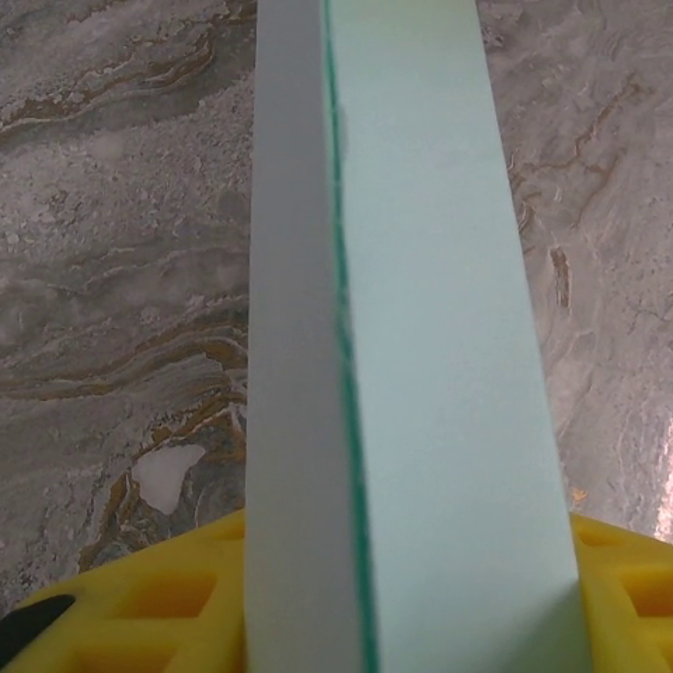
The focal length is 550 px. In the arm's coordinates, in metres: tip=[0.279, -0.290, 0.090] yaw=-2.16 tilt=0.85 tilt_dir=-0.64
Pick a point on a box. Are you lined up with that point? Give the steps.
Box: at (429, 351)
Spot straight below the gripper: (415, 544)
Offset right in the image ≈ 0.000 m
Offset up in the image ≈ 0.020 m
Image right, in the arm's axes = (cos(yaw), sin(yaw)) = (cos(-2.16), sin(-2.16)) = (-0.556, -0.831)
Image up, in the arm's axes = (-sin(yaw), cos(yaw)) = (0.831, -0.556)
Move = offset right * image right + offset up * image up = 0.000 * (-0.556, -0.831) + 0.020 * (0.831, -0.556) = (0.017, -0.011) m
New position = tip + move = (0.279, -0.290) + (0.017, -0.011) = (0.296, -0.301) m
Length of the move = sqrt(0.017^2 + (-0.011)^2) = 0.02025 m
Lined up (within 0.02 m)? 0.02025 >= 0.02, so no
